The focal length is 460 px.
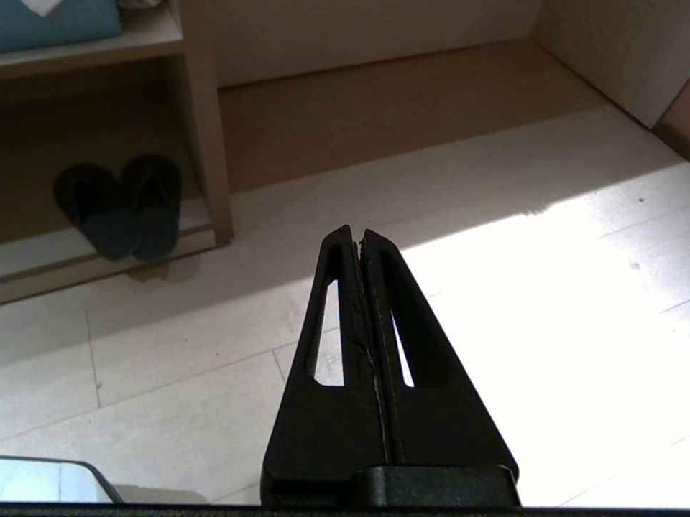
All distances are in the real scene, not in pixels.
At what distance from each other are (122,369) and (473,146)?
95.0 centimetres

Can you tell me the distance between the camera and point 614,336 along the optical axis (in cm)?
89.5

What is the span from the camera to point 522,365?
835 millimetres

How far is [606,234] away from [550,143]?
1.011 feet

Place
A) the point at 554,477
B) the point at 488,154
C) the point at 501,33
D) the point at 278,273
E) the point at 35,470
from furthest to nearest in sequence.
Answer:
the point at 501,33 → the point at 488,154 → the point at 278,273 → the point at 554,477 → the point at 35,470

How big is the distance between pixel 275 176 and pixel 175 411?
1.838ft

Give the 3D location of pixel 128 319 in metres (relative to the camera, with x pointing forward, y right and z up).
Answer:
(0.801, -0.388, -0.109)

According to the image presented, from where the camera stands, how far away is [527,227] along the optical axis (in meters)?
1.041

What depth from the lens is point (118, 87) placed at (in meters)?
1.061

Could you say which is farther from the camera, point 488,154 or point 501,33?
point 501,33

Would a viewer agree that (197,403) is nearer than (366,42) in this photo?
Yes

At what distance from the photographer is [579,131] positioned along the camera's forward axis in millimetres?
1276

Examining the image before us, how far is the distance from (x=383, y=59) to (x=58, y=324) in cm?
111.8

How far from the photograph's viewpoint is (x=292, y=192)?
102.9cm

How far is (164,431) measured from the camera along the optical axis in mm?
697

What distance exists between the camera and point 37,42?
53.9 cm

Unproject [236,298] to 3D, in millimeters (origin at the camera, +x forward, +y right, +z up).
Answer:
(852, -205, -74)

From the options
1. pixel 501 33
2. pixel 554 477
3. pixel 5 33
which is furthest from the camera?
pixel 501 33

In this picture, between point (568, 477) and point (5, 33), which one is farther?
point (568, 477)

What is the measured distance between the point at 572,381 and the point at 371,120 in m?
0.770

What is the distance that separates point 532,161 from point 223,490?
101.2 cm

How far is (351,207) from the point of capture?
3.348 ft

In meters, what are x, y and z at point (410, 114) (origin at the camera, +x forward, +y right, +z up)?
(1.244, 0.170, 0.385)
